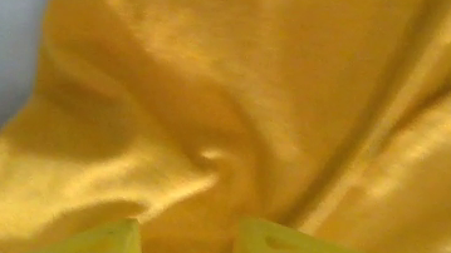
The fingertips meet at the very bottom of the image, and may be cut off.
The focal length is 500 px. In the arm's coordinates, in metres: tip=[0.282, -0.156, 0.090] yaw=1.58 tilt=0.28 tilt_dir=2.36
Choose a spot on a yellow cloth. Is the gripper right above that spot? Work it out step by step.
Yellow cloth: at (279, 11)
Spot straight below the gripper: (145, 124)
Error right in the picture ≈ 0.043 m
Error up in the picture ≈ 0.033 m
Picture right, in the arm's axes = (cos(yaw), sin(yaw)) = (cos(1.58), sin(1.58)) = (-0.009, 1.000)
Picture up, in the arm's axes = (-sin(yaw), cos(yaw)) = (-1.000, -0.009)
Move = error right × picture right + error up × picture up = 0.043 × (-0.009, 1.000) + 0.033 × (-1.000, -0.009) = (-0.033, 0.043) m
New position = tip + move = (0.282, -0.156) + (-0.033, 0.043) = (0.249, -0.113) m
Length of the move = √((-0.033)² + 0.043²) = 0.054 m
Lined up (within 0.02 m)? 0.054 ≥ 0.02, so no
